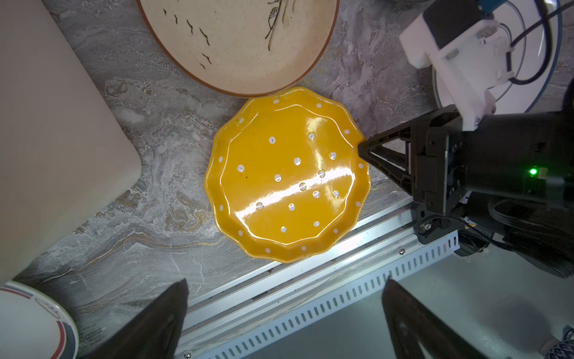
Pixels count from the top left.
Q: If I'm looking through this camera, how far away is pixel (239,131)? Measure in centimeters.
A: 22.4
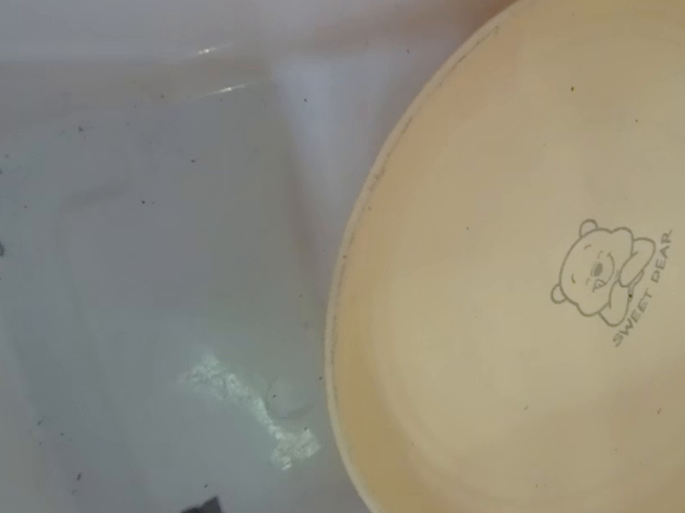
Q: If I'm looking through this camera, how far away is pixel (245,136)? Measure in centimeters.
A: 18.3
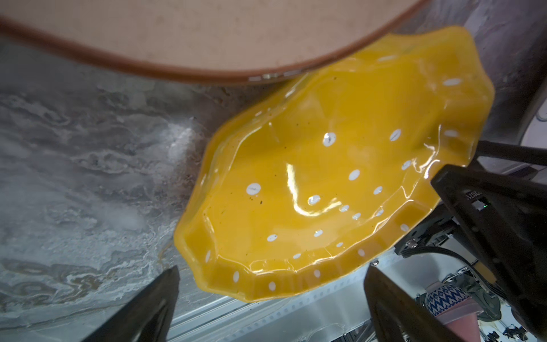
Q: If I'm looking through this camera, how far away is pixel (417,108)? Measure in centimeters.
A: 11.5
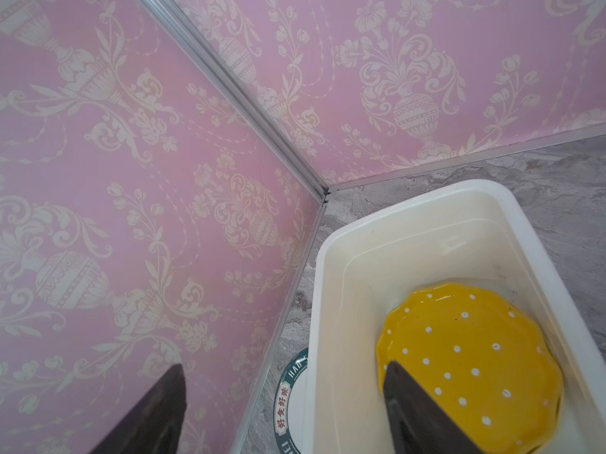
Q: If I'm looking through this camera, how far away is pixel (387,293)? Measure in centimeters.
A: 44.9
